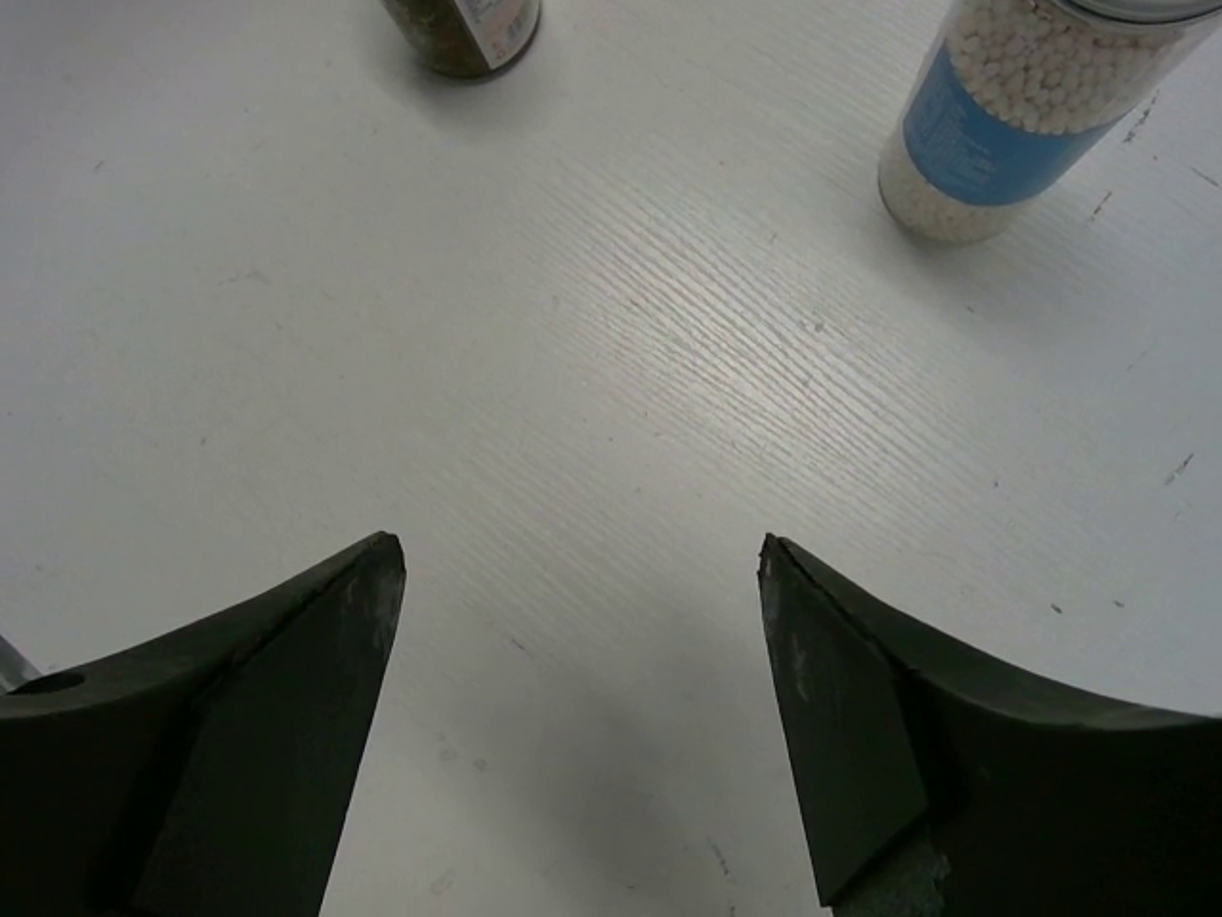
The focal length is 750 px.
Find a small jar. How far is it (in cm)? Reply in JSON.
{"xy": [464, 39], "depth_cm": 29.7}
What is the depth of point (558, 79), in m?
0.32
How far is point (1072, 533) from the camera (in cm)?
28.3
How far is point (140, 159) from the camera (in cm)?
35.0
